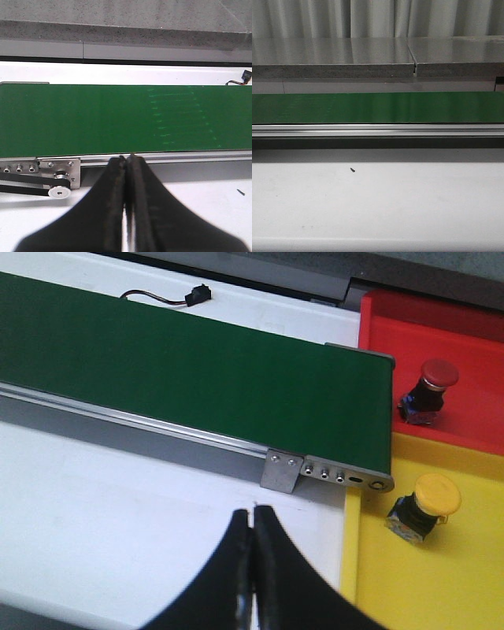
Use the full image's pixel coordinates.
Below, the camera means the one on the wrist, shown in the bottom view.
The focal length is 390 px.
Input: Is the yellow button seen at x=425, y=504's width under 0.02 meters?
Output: nope
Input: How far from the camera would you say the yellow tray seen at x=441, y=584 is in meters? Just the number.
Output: 0.35
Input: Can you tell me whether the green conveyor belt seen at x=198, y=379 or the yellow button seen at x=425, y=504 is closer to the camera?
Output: yellow button
